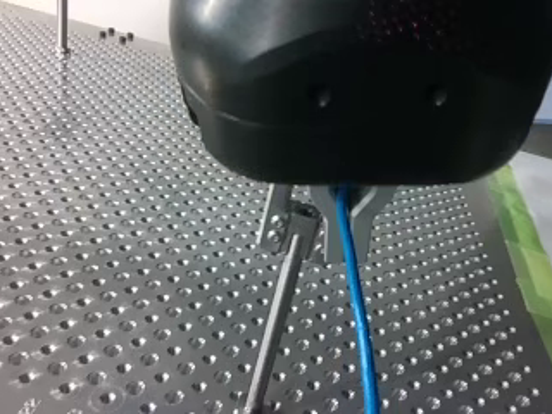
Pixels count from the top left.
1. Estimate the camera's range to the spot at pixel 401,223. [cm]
48.1
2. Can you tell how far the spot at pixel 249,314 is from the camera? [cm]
32.9
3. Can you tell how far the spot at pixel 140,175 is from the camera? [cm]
45.8
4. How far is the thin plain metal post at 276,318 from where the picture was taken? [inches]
9.0
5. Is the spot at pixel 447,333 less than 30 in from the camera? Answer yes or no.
Yes
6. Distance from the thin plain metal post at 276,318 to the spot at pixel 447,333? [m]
0.175
